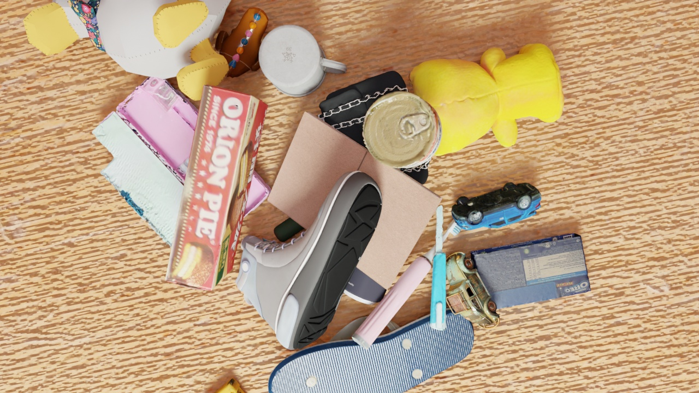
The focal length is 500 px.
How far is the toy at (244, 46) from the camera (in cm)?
65.3
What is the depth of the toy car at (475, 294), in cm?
67.8
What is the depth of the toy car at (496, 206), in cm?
68.0
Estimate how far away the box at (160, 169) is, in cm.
69.9
